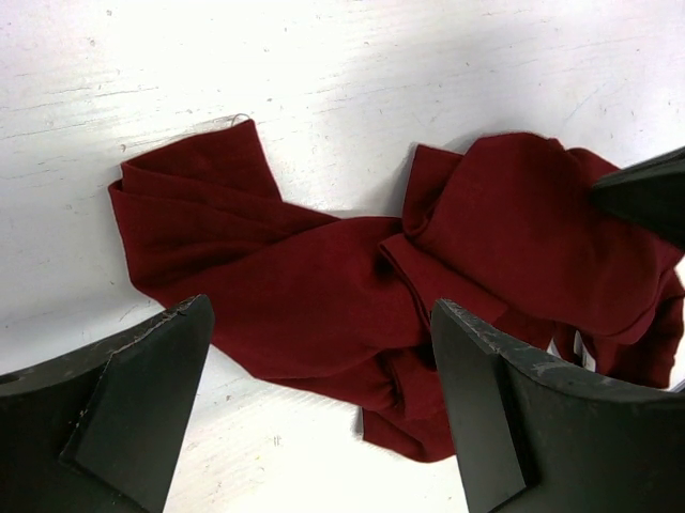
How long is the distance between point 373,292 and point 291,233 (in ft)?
0.173

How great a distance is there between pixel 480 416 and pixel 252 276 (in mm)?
133

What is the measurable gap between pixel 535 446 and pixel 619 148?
0.364m

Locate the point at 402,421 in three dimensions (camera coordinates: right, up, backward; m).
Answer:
(0.044, -0.104, -0.270)

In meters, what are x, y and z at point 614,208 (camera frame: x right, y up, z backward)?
(0.156, 0.029, -0.232)

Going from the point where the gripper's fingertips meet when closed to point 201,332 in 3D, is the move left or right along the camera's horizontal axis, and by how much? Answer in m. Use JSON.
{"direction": "left", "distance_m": 0.039}

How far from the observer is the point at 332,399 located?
0.877 ft

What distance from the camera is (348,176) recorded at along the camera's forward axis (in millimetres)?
238

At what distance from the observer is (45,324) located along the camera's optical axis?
18.6 centimetres

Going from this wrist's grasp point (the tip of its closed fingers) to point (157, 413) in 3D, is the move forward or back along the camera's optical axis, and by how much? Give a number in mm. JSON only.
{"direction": "back", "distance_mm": 42}

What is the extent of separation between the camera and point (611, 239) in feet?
0.836

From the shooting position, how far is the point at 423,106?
0.251 meters

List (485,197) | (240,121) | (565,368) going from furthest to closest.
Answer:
(485,197) → (240,121) → (565,368)

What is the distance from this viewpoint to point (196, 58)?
190mm

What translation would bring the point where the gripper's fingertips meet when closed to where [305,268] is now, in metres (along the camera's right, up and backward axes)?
(-0.009, 0.013, -0.064)

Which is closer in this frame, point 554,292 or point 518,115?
point 554,292

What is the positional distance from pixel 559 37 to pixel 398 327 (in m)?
0.235

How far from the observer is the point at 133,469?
0.095 meters

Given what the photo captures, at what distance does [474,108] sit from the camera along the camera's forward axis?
0.268m

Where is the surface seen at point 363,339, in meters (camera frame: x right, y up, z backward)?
(0.015, -0.041, -0.220)

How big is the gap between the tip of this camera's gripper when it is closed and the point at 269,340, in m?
0.069

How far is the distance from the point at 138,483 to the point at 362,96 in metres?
0.205

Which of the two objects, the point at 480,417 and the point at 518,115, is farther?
the point at 518,115

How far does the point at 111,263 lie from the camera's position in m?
0.192

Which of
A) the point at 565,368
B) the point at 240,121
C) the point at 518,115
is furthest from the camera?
the point at 518,115

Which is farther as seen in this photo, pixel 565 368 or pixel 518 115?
pixel 518 115

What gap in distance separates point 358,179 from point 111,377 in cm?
18.1
